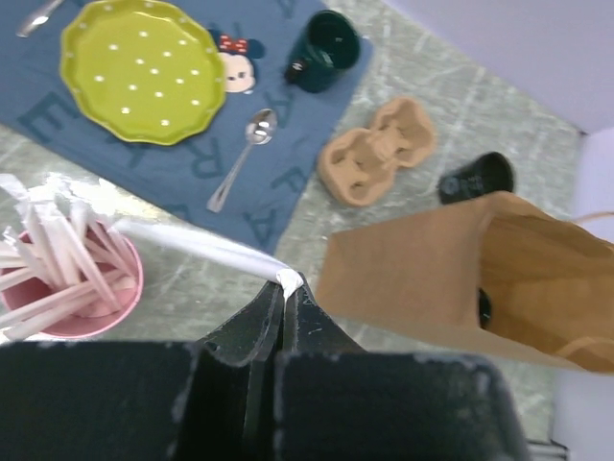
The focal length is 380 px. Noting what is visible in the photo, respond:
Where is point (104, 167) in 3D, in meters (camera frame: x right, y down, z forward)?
(-0.251, -0.081, 0.464)

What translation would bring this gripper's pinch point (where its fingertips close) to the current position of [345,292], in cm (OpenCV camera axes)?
(5.8, 6.0, 34.3)

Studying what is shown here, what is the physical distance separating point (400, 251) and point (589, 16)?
56.4 centimetres

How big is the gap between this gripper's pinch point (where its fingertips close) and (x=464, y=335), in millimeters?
247

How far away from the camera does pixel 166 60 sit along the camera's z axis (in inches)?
19.71

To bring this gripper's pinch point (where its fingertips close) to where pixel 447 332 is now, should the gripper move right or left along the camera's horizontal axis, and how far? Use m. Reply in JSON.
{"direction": "right", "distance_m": 0.139}

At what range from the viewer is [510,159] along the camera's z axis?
779 millimetres

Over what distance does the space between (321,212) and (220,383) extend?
0.547 metres

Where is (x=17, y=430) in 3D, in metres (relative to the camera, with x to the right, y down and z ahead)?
(-0.023, 0.016, 0.030)

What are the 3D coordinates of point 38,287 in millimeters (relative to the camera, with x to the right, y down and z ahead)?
(-237, 49, 330)

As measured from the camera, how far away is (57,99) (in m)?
0.449

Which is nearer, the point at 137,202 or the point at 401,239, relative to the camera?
the point at 401,239

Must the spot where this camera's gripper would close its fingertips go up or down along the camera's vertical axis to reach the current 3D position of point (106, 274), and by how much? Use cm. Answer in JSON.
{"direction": "down", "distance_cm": 2.8}

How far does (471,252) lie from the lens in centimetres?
31.4

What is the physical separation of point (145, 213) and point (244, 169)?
0.147 meters

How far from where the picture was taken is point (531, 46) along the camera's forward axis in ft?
2.285

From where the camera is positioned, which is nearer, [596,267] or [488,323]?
[596,267]

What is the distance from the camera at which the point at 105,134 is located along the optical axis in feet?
1.532

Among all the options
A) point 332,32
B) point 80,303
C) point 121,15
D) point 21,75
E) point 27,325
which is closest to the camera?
point 27,325

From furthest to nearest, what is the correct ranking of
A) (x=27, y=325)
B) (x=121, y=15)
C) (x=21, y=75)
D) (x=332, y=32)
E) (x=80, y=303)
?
(x=332, y=32), (x=121, y=15), (x=21, y=75), (x=80, y=303), (x=27, y=325)

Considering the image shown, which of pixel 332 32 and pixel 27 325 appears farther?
pixel 332 32

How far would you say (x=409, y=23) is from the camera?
27.44 inches

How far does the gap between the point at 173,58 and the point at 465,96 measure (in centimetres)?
55.2

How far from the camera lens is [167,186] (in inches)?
19.40

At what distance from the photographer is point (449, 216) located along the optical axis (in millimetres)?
353

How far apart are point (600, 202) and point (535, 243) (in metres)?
0.582

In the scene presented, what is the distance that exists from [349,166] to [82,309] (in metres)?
0.407
